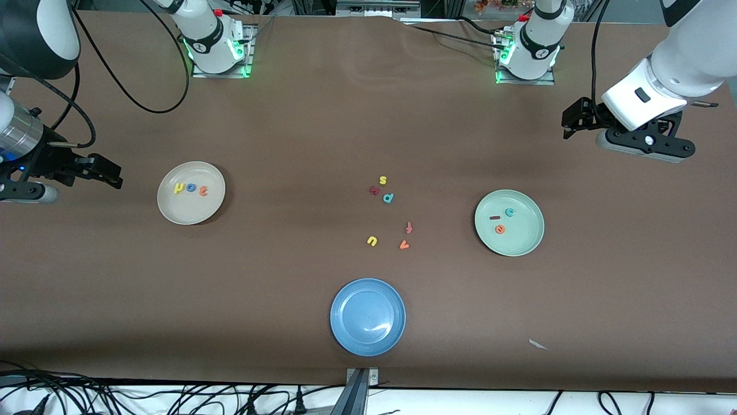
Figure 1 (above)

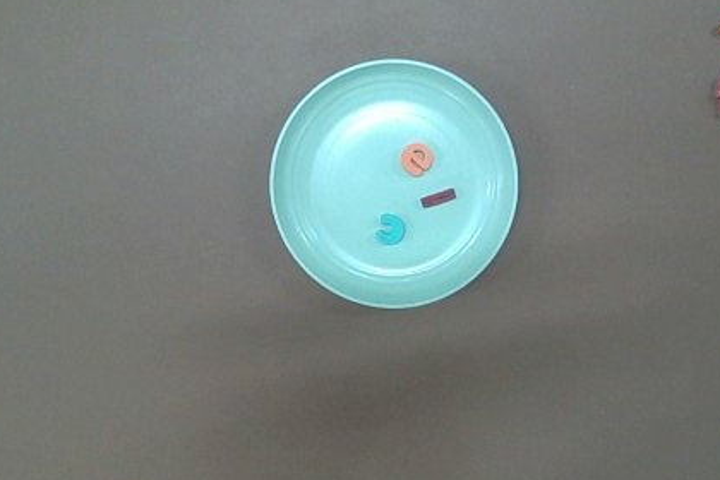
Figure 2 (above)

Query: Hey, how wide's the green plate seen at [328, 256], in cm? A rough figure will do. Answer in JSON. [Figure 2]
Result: {"result_cm": 20}
